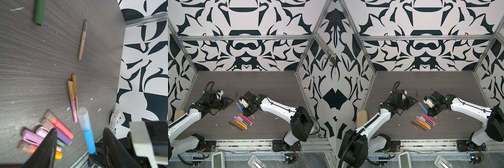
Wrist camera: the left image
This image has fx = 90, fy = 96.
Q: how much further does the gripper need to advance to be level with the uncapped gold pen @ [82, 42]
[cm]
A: 25.0
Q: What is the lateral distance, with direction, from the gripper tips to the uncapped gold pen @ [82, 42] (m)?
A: right: 0.014
